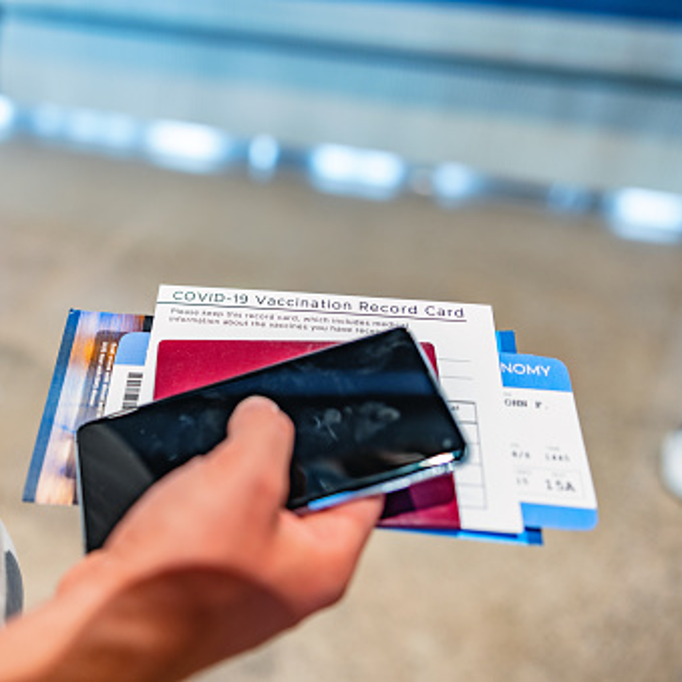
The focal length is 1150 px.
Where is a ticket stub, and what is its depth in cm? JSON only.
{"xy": [546, 443], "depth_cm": 43.9}
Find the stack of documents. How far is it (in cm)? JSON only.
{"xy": [286, 326], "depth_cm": 46.7}
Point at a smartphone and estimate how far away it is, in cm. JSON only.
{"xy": [326, 409], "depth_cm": 43.4}
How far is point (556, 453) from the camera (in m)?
0.44
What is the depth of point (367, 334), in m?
0.46
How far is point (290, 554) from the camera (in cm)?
38.1
